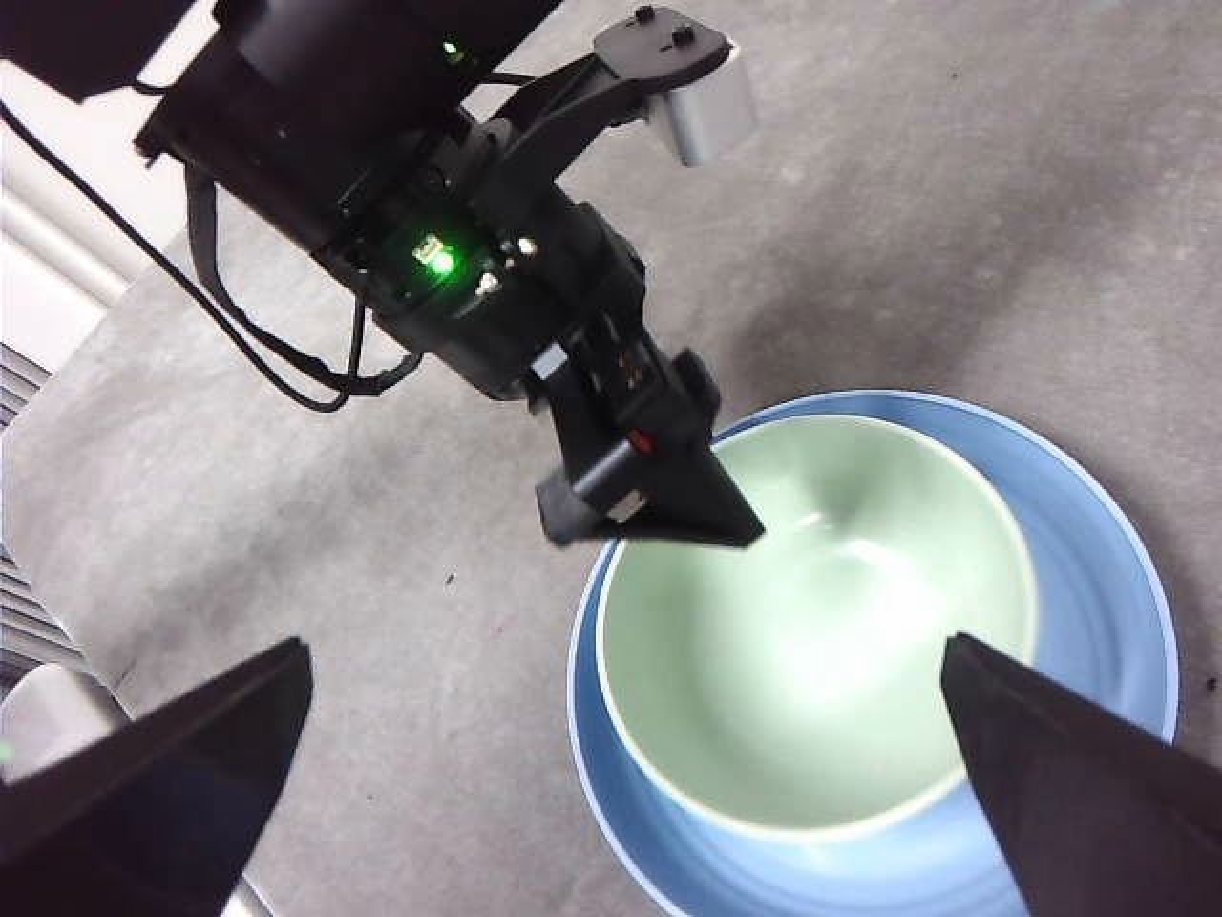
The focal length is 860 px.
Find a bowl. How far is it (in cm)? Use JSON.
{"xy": [821, 633], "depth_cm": 31.7}
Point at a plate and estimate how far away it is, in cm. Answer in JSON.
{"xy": [1108, 575], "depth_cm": 27.6}
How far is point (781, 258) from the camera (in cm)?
41.9
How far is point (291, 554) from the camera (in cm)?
46.5
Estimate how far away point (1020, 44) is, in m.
0.419
